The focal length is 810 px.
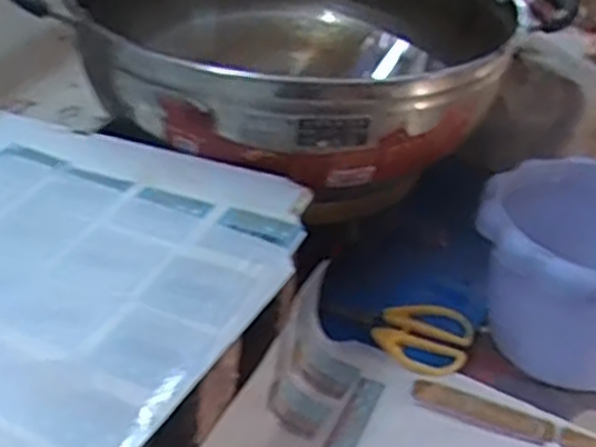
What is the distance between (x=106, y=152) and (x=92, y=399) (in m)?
0.22

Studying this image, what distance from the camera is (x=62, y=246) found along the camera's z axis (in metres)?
0.43

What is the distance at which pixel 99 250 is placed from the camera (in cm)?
42.6

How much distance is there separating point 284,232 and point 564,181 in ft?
0.77

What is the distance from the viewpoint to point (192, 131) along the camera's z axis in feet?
1.63

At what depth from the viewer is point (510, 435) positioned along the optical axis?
52.2 centimetres

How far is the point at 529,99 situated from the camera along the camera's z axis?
0.69 metres

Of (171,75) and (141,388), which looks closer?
(141,388)

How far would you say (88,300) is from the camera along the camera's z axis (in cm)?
39.1

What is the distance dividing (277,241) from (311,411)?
138 millimetres

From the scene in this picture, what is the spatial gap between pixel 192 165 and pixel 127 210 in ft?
0.20

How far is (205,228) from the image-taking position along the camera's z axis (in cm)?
44.4

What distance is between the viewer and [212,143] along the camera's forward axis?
0.50 m

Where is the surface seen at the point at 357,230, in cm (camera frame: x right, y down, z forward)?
(4.3, 0.5, 58.6)

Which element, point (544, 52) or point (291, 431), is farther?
point (544, 52)

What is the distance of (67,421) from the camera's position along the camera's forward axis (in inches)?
12.96

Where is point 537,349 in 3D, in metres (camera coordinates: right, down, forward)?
(0.167, 0.088, 0.572)

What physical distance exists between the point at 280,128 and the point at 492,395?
22.6 centimetres

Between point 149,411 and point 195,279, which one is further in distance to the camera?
point 195,279

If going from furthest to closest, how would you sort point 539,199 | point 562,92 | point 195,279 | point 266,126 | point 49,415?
1. point 562,92
2. point 539,199
3. point 266,126
4. point 195,279
5. point 49,415

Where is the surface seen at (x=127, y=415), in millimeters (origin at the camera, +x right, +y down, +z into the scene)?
(-72, 81, 335)

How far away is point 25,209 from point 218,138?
12.3cm

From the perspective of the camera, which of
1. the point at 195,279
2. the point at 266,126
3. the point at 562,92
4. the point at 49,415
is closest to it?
the point at 49,415
